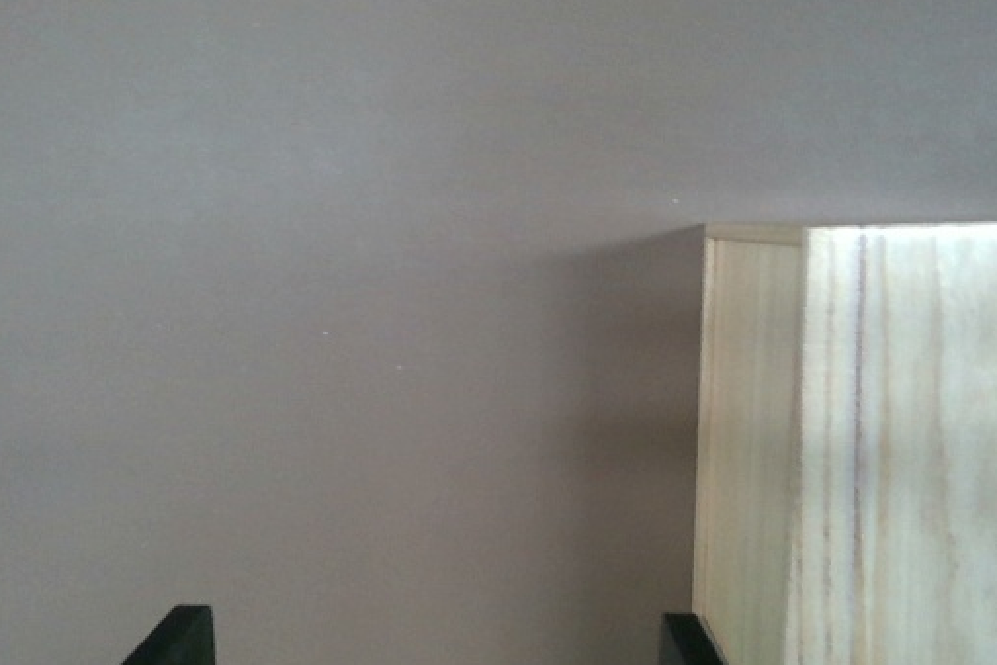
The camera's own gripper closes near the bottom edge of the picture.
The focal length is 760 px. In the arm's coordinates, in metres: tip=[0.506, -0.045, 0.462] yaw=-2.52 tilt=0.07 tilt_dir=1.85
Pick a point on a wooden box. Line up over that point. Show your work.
Wooden box: at (910, 478)
Where the gripper would land: (485, 360)
Offset right in the image ~ 0.240 m
Offset up in the image ~ -0.040 m
Image right, in the arm's axes = (cos(yaw), sin(yaw)) = (cos(-2.52), sin(-2.52)) = (-0.813, -0.582)
Image up, in the arm's axes = (-sin(yaw), cos(yaw)) = (0.582, -0.813)
Move = offset right * image right + offset up * image up = 0.240 * (-0.813, -0.582) + (-0.040) * (0.582, -0.813) = (-0.218, -0.107) m
Goal = tip + move = (0.506, -0.045) + (-0.218, -0.107) = (0.288, -0.152) m
Length of the move = sqrt((-0.218)**2 + (-0.107)**2) = 0.243 m
Lined up to begin with (within 0.02 m)? 0.243 >= 0.02, so no
